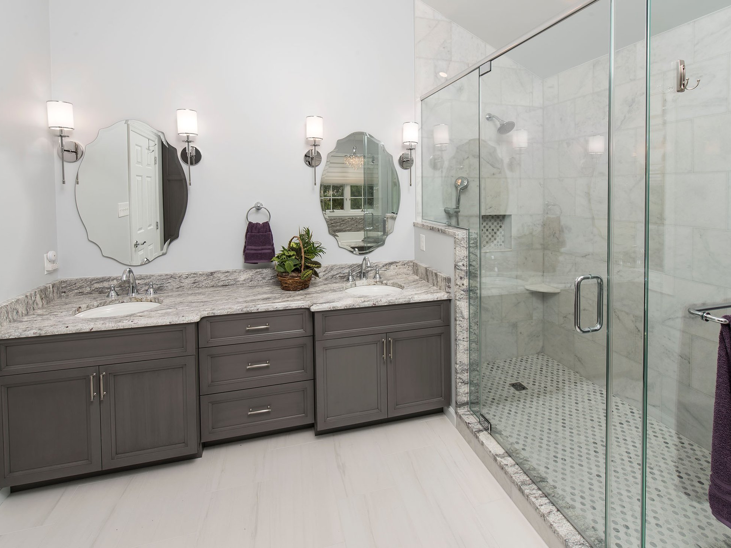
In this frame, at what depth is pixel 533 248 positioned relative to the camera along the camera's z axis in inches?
78.2

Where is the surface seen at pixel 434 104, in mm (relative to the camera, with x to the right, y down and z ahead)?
(462, -1128, 2973)

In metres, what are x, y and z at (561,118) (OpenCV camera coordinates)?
(0.77, -0.61, 1.75)

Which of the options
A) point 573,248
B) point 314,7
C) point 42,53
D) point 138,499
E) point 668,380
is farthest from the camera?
point 314,7

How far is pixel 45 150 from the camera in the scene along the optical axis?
2.49 meters

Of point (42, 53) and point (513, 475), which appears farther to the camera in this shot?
point (42, 53)

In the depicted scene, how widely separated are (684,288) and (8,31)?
3.06 m

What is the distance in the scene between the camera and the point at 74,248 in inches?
105

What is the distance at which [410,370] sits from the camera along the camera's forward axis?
2.62 m

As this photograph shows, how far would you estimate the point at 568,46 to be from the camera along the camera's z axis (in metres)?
1.71

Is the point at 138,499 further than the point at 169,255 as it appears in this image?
No

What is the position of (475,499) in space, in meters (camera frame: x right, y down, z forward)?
(0.49, 1.02, 2.01)

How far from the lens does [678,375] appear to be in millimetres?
1438

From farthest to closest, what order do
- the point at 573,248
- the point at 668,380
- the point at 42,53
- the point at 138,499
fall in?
the point at 42,53, the point at 138,499, the point at 573,248, the point at 668,380

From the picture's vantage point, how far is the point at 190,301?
253 cm

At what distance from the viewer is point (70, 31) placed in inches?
100

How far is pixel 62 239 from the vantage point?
2646mm

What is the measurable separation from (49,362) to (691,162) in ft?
8.72

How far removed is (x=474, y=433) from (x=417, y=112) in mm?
2171

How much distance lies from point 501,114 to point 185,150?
1.87m

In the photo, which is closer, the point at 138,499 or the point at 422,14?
the point at 138,499

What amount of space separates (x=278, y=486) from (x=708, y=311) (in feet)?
6.22

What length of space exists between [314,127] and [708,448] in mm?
2501
